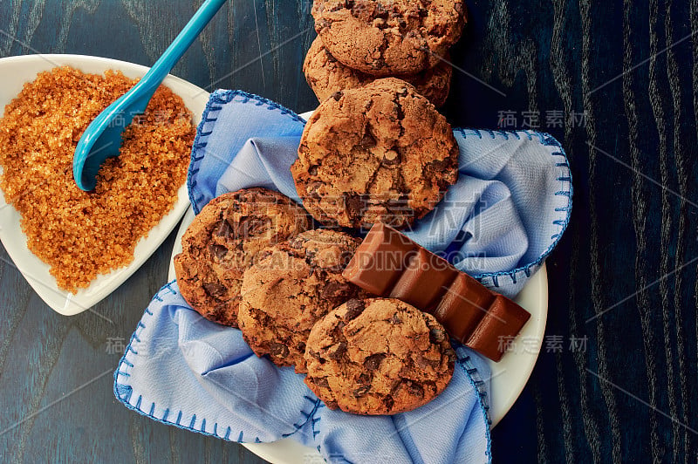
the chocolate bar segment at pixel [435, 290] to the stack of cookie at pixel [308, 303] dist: 0.06 meters
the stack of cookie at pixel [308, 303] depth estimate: 0.34 meters
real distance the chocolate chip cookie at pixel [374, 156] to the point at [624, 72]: 0.15 meters
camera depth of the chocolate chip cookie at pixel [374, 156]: 0.34 meters
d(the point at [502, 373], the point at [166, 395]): 0.15 meters
